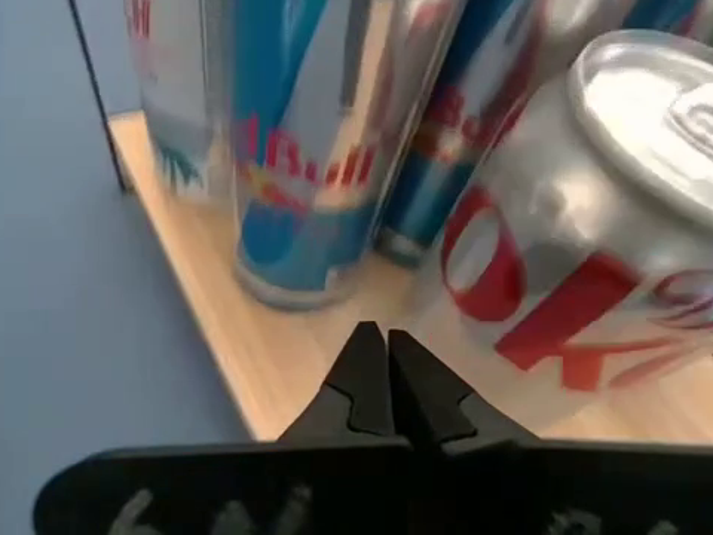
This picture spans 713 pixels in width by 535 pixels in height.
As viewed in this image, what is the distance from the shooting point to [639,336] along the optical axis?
108mm

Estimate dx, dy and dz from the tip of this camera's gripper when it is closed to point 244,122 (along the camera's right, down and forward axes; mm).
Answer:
(-35, -56, 13)

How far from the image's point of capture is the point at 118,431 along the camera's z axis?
0.650ft

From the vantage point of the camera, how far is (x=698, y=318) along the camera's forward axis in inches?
4.00

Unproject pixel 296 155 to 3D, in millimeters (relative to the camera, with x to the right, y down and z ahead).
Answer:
(-15, -28, 120)

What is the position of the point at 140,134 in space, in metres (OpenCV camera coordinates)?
(-0.102, -0.062, 0.221)

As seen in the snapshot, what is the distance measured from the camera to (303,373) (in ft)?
0.587

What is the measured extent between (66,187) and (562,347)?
0.845ft

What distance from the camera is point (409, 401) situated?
3.01 inches

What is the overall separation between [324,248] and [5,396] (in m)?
0.158

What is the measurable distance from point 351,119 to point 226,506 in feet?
0.302

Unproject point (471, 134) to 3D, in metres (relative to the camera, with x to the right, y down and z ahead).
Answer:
(0.034, -0.040, 0.145)

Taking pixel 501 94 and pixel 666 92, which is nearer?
pixel 666 92

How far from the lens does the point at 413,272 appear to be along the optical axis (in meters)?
0.207

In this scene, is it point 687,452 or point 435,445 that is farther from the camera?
point 435,445

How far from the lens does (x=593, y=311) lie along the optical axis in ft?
0.348

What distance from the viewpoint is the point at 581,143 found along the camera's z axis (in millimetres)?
98

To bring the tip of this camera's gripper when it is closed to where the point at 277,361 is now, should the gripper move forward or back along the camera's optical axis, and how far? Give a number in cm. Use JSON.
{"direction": "forward", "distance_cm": 7.0}

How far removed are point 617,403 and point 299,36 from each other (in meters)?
0.190

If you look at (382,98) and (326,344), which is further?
(326,344)

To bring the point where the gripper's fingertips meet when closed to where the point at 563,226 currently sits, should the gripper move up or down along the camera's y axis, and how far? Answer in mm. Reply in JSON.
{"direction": "up", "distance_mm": 27}

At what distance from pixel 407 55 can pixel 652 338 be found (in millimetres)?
82

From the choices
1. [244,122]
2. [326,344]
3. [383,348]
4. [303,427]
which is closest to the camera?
[303,427]

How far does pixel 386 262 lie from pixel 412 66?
0.110 m

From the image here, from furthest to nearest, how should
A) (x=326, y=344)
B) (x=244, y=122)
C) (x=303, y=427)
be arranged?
(x=326, y=344), (x=244, y=122), (x=303, y=427)

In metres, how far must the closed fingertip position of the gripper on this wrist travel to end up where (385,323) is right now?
0.087

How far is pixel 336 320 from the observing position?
0.191m
